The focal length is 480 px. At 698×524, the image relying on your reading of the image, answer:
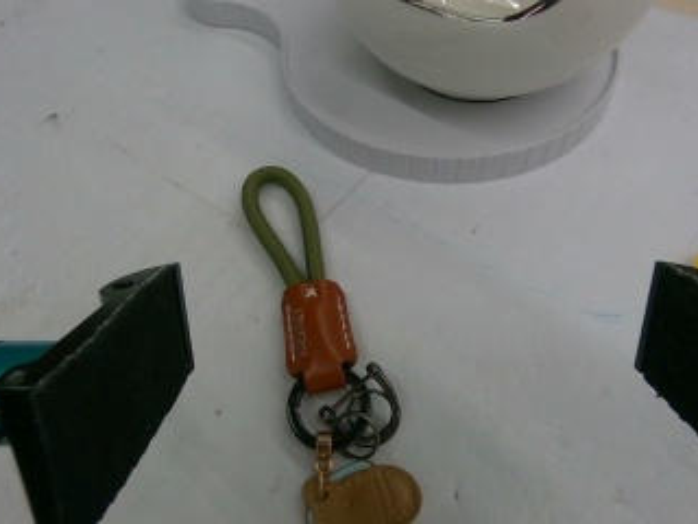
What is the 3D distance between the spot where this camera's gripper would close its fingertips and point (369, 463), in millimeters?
65

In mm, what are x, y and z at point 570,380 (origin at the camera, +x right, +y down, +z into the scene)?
(75, 40, 159)

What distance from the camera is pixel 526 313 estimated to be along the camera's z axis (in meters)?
0.173

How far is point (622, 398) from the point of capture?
154 millimetres

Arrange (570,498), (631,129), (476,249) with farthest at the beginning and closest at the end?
(631,129) → (476,249) → (570,498)

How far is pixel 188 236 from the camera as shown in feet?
0.671

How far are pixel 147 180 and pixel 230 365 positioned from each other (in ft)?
0.345

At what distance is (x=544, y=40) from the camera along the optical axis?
6.21 inches

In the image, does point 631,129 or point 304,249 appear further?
point 631,129

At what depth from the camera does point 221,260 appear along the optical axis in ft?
0.646

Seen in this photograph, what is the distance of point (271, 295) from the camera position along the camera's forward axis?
18.6 cm

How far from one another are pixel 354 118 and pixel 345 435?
13.7 cm

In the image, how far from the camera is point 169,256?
0.200 m

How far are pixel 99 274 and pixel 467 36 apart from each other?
0.557 feet

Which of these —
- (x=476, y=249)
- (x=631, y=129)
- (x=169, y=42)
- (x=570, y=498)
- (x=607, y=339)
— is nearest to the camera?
(x=570, y=498)

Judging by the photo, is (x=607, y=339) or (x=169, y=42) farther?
(x=169, y=42)

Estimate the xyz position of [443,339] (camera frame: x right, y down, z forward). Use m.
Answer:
(0.034, 0.028, 0.171)

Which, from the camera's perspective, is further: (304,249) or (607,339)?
(304,249)

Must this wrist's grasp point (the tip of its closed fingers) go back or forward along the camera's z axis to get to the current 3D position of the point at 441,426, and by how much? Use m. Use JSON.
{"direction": "forward", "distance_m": 0.043}

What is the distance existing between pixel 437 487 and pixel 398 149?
0.434 ft

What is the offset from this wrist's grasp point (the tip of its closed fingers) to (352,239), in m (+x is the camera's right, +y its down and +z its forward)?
(-0.010, -0.016, 0.085)

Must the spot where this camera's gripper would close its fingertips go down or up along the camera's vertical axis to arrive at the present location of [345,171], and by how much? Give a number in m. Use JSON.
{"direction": "up", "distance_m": 0.048}

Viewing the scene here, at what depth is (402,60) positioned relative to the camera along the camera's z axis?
18.5 centimetres

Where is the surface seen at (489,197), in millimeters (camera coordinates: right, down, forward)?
(61, -28, 203)

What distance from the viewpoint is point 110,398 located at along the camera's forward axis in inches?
2.69

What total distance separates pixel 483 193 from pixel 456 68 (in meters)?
0.055

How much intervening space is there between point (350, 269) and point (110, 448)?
0.128m
